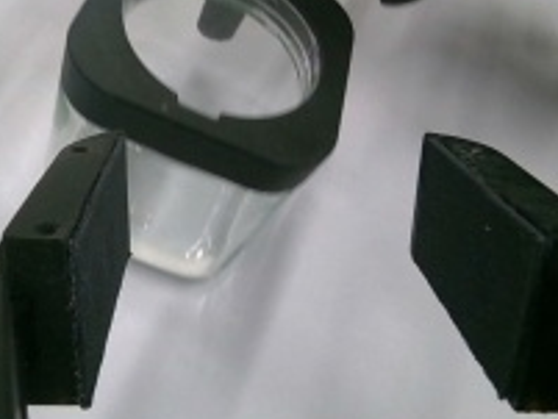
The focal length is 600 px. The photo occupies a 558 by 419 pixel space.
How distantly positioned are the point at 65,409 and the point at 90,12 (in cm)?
11.4

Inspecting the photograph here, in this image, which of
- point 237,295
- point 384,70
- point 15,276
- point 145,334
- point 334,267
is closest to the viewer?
point 15,276

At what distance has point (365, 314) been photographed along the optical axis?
23.4 centimetres

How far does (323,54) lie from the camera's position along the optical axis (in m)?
0.173

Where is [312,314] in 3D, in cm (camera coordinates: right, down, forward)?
(1.1, 3.8, 22.4)

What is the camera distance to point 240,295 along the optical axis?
0.709ft

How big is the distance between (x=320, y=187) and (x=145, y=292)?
91 mm

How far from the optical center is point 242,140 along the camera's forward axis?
5.69 inches

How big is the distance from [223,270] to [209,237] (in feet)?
0.084

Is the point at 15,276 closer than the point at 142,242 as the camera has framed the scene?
Yes

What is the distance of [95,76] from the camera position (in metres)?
0.135

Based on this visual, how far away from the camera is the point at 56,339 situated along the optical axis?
2.90 inches

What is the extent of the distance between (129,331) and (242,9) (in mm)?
108

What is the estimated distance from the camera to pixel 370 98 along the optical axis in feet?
0.979

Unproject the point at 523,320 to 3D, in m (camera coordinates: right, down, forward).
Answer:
(0.031, 0.014, 0.082)

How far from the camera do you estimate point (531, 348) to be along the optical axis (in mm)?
83

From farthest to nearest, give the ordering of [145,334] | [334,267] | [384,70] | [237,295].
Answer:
[384,70] > [334,267] > [237,295] > [145,334]

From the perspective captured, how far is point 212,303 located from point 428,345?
8.6cm

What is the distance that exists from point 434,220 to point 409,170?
17.9cm

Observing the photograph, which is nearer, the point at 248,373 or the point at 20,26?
the point at 248,373

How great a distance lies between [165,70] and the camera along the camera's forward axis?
255mm

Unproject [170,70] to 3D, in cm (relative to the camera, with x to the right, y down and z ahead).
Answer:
(-4.8, -6.1, 25.6)

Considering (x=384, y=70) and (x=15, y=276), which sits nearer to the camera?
(x=15, y=276)
